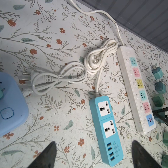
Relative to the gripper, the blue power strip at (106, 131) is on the right.
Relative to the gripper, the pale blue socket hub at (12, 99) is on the left.
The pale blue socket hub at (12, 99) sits 17.4 cm from the camera.
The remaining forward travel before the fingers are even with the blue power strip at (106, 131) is 12.0 cm.
